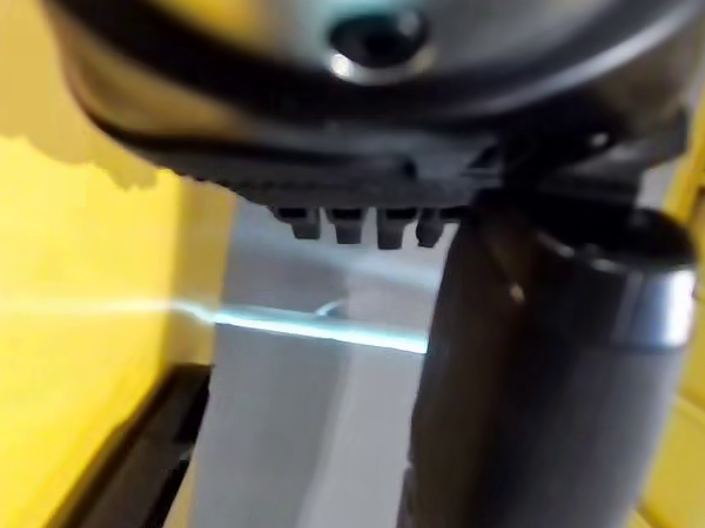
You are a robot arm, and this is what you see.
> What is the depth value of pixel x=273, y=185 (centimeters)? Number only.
6.9
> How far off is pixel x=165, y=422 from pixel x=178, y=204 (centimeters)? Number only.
18.3
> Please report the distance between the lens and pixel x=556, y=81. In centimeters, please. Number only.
4.3
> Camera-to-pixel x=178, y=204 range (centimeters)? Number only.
32.1
